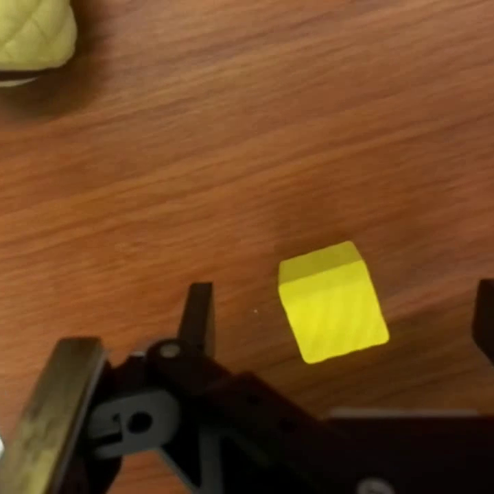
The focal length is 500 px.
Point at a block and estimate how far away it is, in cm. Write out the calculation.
Pixel: (326, 285)
Endpoints: (286, 316), (374, 289)
Apparent size = sqrt((374 - 286)^2 + (316 - 289)^2) = 92 px
Actual size ≈ 2.9 cm
Distance from the camera = focal length * actual size / apparent size = 500 * 2.9 / 92 = 15.8 cm
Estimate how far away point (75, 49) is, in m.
0.183
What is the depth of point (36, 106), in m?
0.189
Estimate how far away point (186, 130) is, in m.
0.189
